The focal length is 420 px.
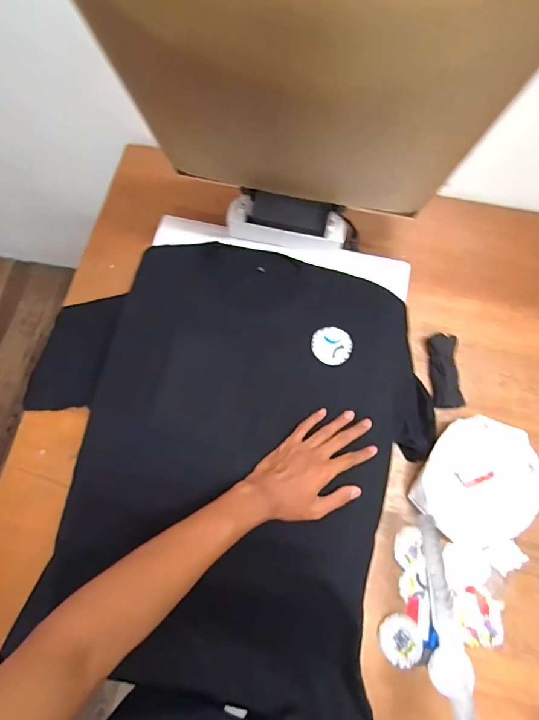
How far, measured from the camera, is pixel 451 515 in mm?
652

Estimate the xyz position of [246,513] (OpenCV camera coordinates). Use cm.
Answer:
(-2.7, 17.6, 48.6)

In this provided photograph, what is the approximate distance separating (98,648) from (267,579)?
37.0cm

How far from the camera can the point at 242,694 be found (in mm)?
616

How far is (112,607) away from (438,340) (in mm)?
605

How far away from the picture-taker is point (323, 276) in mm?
655

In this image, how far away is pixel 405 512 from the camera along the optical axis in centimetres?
66.5

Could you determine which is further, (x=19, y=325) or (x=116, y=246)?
(x=19, y=325)

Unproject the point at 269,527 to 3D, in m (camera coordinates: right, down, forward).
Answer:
(0.000, 0.274, 0.691)

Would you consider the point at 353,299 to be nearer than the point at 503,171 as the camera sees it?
Yes

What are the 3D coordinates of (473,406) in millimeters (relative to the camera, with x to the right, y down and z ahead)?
(333, 75, 689)

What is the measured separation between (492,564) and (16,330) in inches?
66.13

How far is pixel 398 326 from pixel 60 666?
0.574 m

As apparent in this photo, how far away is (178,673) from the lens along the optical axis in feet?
2.020

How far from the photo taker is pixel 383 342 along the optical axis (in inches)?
25.21

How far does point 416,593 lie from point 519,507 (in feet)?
0.665

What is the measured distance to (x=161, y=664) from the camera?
61.3cm

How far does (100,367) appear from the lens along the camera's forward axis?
2.117 feet

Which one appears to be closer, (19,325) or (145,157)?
(145,157)

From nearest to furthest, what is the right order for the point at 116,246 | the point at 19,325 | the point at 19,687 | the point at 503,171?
the point at 19,687 < the point at 116,246 < the point at 503,171 < the point at 19,325

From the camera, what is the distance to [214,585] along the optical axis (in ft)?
2.170

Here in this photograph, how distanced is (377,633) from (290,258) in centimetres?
57.5

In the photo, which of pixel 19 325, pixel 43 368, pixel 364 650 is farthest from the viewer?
pixel 19 325
